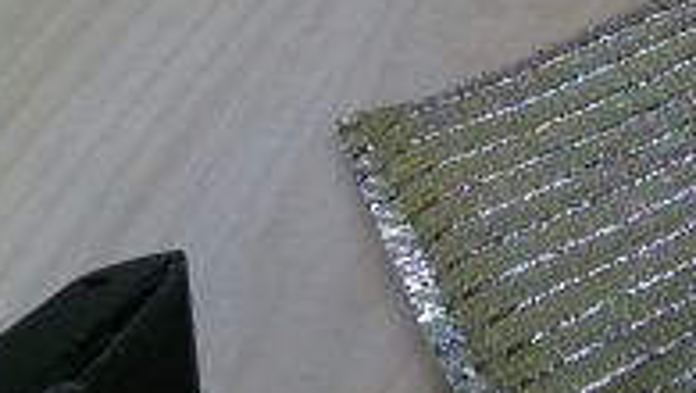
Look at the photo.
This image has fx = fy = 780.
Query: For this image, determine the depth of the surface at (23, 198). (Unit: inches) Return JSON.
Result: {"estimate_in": 7.0}
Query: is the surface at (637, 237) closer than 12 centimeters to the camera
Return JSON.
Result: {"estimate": false}
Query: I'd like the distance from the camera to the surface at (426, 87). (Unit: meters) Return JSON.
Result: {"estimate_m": 0.175}
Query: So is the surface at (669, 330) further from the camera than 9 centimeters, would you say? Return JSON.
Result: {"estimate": true}
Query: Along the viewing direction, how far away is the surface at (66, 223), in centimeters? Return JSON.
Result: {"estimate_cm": 17.5}
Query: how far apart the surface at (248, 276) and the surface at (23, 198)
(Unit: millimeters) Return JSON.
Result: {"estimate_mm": 51}
